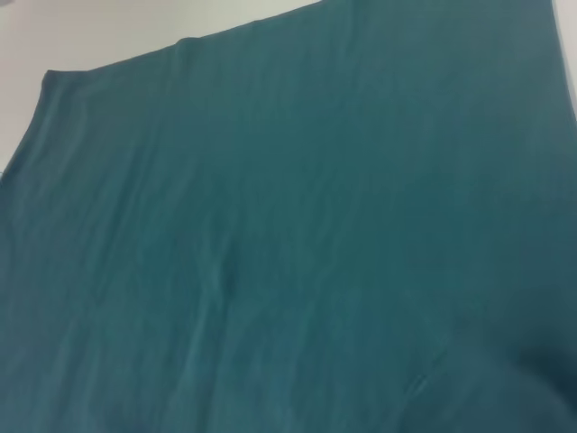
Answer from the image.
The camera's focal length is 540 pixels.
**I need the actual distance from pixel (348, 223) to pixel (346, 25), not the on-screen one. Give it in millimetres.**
232 mm

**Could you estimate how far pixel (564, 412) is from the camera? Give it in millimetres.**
255 mm

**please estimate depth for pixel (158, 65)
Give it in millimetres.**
602 mm

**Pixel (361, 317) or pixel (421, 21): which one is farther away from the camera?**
Pixel (421, 21)

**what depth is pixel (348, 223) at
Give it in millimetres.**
373 mm

